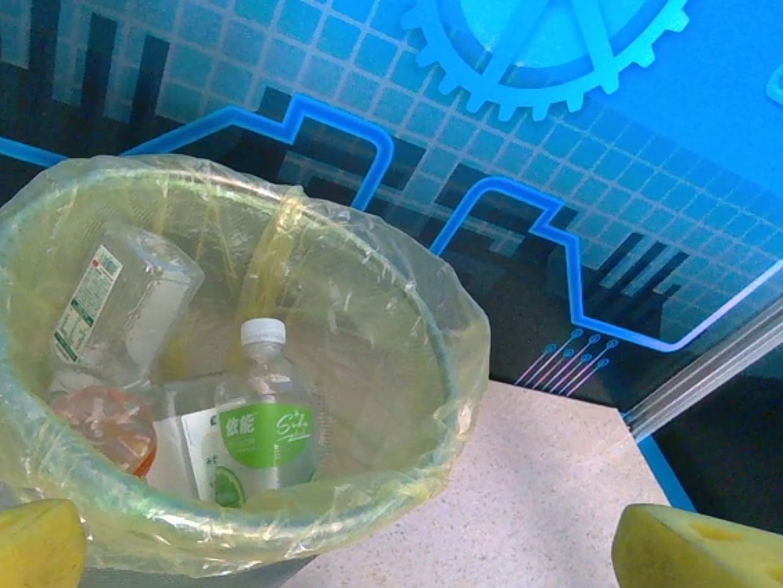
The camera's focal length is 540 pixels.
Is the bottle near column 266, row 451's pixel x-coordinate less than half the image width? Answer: yes
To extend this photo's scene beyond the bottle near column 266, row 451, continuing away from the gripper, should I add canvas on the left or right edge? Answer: left
